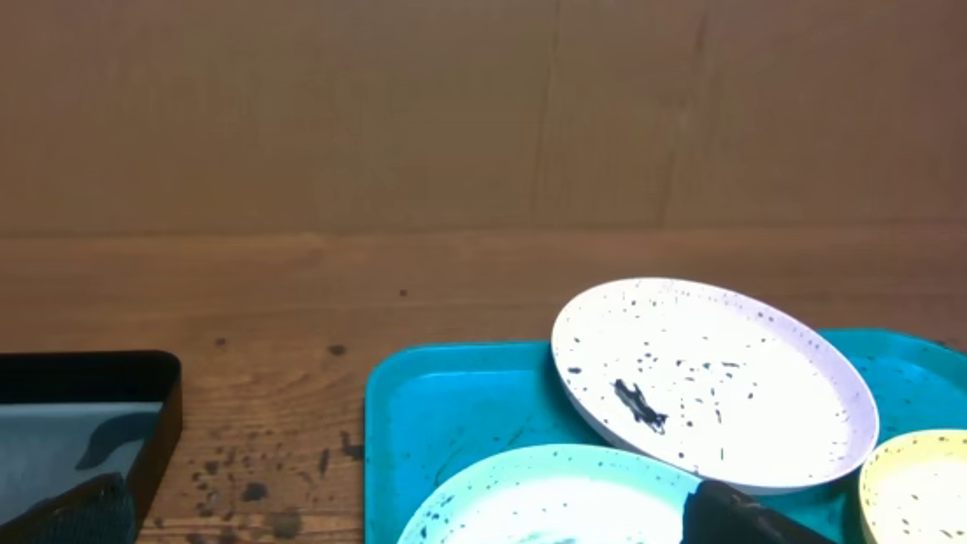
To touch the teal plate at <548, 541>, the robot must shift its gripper 0.068 metres to the right, 0.150 metres down and 0.125 metres forward.
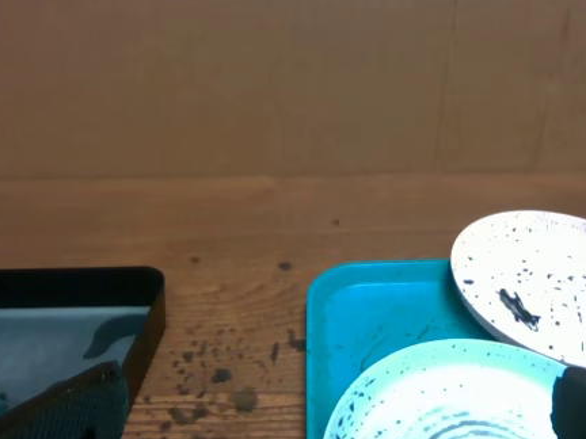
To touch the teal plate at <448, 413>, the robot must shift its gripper 0.068 metres to the right, 0.150 metres down and 0.125 metres forward.
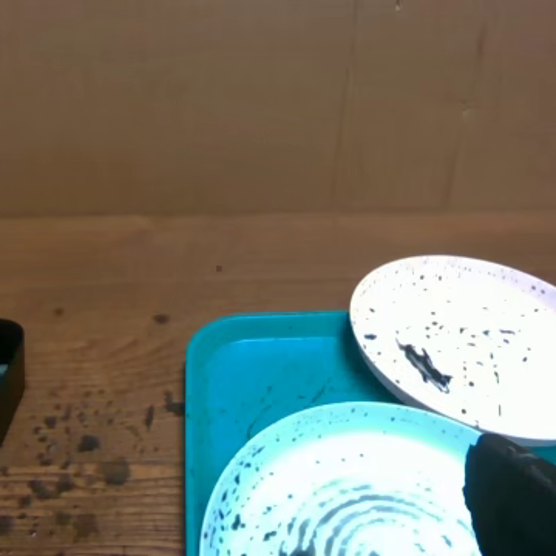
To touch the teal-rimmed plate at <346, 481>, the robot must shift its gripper 0.068 metres to the right, 0.149 metres down and 0.128 metres forward.
